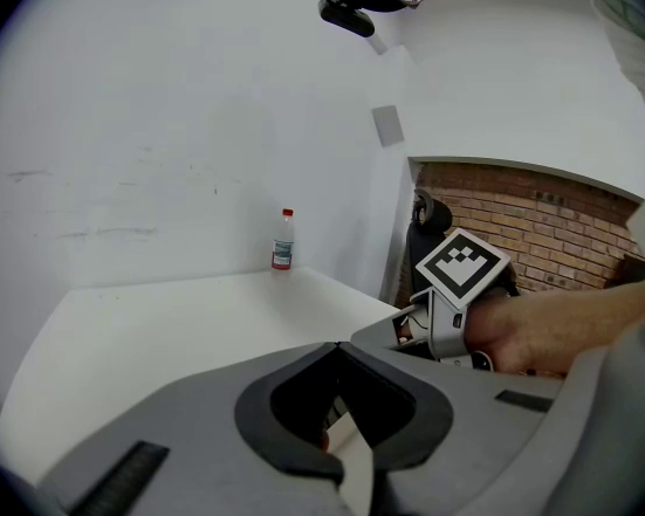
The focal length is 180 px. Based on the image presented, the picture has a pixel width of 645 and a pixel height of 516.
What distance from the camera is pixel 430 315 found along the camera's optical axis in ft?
0.45

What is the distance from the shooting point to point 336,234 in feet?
2.92

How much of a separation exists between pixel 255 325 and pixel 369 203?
934 mm

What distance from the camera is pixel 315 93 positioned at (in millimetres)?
577

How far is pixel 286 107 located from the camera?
525mm

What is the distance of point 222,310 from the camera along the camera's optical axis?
1.238ft

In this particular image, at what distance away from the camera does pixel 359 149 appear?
0.85 metres

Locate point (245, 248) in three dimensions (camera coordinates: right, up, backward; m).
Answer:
(-0.266, 0.031, -0.585)

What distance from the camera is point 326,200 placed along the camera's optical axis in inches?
30.81

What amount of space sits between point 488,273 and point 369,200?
99.5cm

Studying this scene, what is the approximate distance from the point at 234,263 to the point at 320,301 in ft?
1.03

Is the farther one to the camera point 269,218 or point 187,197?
point 269,218

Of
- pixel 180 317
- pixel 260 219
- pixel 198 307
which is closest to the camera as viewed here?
pixel 180 317

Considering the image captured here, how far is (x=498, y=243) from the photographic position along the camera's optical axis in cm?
73.0

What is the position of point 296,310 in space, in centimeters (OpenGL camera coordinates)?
(-6.6, -13.3, -43.7)

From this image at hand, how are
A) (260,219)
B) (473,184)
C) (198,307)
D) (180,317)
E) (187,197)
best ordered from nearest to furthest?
(180,317)
(198,307)
(187,197)
(260,219)
(473,184)

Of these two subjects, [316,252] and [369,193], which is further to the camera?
[369,193]

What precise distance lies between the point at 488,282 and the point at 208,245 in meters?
0.62

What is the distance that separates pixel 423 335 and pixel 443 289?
0.169 feet

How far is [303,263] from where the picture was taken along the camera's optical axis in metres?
0.78

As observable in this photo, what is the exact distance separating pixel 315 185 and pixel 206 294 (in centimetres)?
57.4

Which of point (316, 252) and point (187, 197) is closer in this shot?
point (187, 197)

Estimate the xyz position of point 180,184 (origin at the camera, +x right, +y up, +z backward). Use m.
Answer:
(-0.396, 0.198, -0.399)
